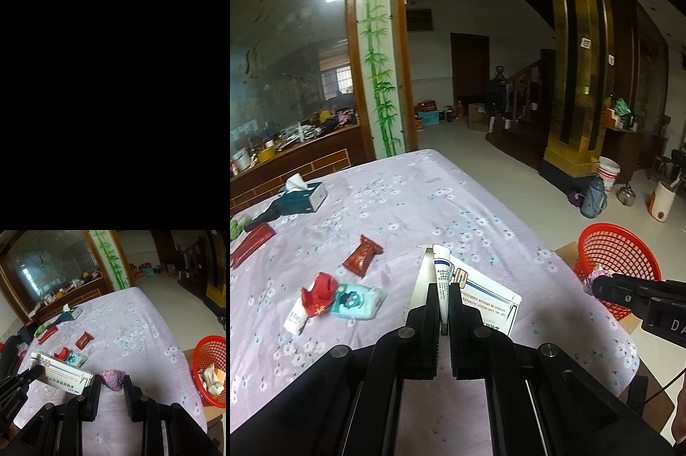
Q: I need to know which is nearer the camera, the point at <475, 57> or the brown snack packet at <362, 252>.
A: The brown snack packet at <362, 252>.
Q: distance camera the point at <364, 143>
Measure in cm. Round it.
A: 103 centimeters.
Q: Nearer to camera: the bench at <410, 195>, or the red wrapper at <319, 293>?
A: The red wrapper.
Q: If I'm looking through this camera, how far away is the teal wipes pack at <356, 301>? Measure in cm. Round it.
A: 28 centimeters.
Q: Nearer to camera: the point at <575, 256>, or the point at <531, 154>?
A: The point at <575, 256>.
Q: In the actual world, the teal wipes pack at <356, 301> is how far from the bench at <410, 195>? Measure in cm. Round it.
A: 32 centimeters.
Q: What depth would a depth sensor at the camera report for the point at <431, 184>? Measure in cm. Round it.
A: 58 centimeters.
